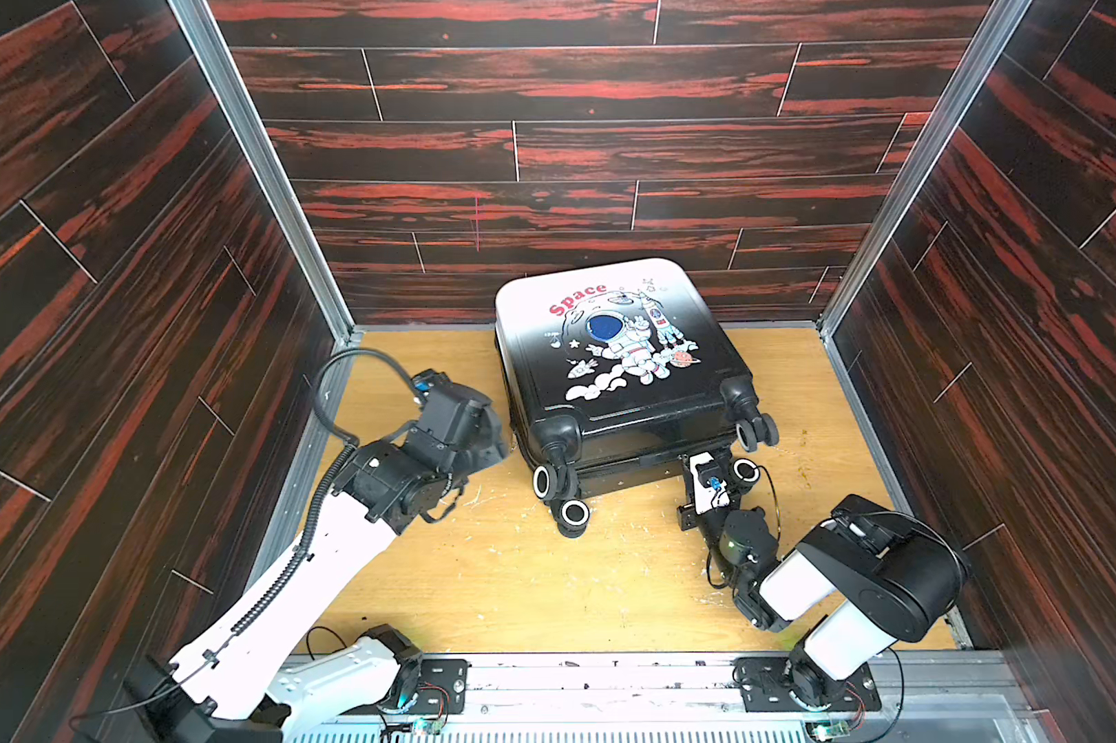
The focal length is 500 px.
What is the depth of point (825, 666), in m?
0.627
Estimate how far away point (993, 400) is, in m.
0.777
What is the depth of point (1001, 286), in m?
0.764
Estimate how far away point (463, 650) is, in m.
0.786
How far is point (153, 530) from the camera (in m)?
0.686
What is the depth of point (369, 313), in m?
1.239
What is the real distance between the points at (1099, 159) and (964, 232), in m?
0.216
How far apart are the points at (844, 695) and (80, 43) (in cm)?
125.7
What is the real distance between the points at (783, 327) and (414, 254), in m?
0.884
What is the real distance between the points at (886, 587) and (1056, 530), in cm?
43.5
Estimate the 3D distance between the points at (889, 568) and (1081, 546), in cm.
39.5
